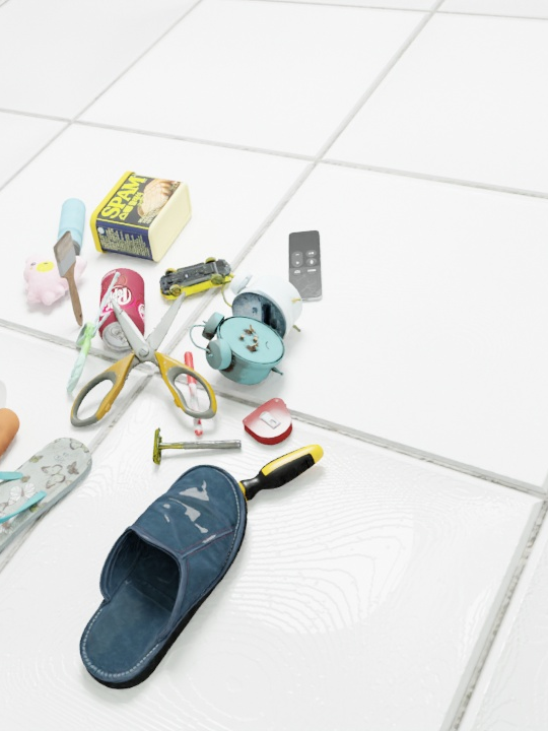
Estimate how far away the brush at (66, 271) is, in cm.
127.8
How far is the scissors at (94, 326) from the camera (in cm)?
121.5
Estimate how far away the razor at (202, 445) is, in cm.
111.1
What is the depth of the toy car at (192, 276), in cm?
131.9
